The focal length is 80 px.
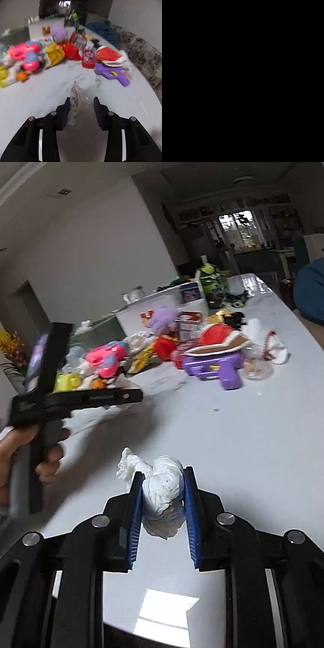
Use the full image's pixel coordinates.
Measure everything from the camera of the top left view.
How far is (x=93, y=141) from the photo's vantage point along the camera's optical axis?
10.0 centimetres

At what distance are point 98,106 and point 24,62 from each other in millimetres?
188

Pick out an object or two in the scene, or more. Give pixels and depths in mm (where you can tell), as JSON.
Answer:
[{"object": "sofa", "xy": [148, 58]}, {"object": "wrapper", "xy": [75, 98], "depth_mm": 114}, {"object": "water gun", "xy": [112, 73]}, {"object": "table", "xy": [32, 99], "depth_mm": 134}]

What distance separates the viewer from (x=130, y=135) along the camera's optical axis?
0.154 feet

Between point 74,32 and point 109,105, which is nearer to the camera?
point 109,105

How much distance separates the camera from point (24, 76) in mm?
150

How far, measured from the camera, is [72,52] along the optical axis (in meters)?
0.21

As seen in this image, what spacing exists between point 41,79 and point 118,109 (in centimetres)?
19.6

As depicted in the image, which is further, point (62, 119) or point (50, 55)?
point (50, 55)

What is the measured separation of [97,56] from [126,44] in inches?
53.28

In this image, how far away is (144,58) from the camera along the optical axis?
85.7cm

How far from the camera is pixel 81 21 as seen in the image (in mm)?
3013

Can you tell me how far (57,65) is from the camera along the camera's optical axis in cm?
21.0

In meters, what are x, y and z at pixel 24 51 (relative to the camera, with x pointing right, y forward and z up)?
(-0.159, 0.157, 0.082)

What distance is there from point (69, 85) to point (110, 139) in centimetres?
14.3

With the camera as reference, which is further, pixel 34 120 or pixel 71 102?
pixel 71 102

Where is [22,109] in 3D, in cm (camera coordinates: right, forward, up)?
(-12.2, 11.5, -5.8)

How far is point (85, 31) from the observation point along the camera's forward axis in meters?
0.52
